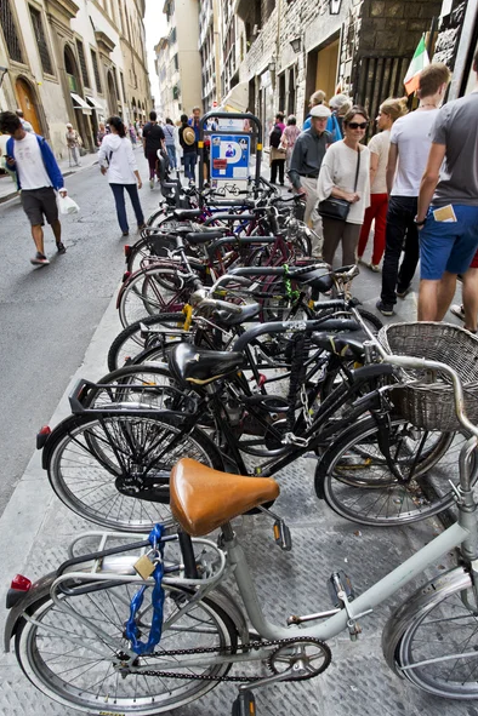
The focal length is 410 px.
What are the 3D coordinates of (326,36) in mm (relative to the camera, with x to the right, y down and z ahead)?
(2027, -7420, 9465)

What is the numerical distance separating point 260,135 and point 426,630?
292 inches

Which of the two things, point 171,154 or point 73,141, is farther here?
point 73,141

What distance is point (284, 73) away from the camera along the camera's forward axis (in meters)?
14.9

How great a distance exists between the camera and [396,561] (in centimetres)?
213

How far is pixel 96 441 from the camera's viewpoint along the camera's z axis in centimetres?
228

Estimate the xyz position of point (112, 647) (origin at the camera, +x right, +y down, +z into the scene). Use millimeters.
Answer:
(-461, 1054, 1500)

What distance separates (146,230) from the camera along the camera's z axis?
469cm

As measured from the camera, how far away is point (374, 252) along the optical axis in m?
5.62

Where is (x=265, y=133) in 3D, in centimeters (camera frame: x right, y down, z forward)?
(132, -1144, 2090)

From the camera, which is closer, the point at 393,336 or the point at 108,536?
the point at 108,536

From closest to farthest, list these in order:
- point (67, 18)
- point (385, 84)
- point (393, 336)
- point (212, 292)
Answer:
point (393, 336), point (212, 292), point (385, 84), point (67, 18)

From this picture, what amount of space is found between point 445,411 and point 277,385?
1.88 m

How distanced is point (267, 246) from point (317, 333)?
8.98ft

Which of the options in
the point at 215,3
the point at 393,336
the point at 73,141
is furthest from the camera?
the point at 215,3

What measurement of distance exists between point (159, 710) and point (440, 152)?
352 centimetres

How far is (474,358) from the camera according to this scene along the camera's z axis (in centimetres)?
196

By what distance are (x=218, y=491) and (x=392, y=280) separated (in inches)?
146

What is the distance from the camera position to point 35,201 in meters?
6.22

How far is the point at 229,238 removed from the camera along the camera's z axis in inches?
144

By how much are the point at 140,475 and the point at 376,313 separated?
3.32 metres

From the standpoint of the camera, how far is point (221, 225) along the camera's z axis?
475 cm
